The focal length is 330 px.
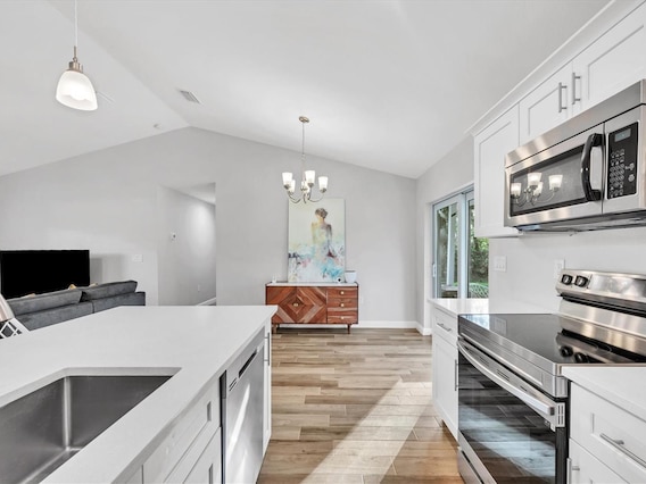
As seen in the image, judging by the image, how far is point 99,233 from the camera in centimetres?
547

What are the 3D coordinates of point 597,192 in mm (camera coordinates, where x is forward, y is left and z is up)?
(1193, -1006, 181)

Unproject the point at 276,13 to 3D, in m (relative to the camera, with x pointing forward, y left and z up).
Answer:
(2.09, 0.29, 1.46)

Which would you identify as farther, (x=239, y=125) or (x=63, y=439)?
(x=239, y=125)

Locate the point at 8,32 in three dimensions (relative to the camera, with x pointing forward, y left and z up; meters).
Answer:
(2.85, 2.72, 1.81)

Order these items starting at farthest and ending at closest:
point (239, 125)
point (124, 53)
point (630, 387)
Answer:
point (239, 125), point (124, 53), point (630, 387)

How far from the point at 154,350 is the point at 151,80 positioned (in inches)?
146

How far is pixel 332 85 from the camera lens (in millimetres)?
2839

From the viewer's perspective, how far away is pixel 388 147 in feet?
13.2

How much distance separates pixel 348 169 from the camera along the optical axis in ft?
17.1

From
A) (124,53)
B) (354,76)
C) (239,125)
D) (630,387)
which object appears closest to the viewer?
(630,387)

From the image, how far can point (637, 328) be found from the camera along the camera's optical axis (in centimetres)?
127

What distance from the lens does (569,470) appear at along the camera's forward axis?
100 centimetres

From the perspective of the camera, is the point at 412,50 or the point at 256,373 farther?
the point at 412,50

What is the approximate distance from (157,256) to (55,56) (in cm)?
303

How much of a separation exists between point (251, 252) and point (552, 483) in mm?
4637

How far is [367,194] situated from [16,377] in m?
4.66

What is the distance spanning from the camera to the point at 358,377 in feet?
10.4

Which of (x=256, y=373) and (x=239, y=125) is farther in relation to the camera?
(x=239, y=125)

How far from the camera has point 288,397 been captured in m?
2.75

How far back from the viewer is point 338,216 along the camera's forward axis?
5.15 m

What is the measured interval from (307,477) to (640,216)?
1.95 m

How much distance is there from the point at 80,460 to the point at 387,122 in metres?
3.31
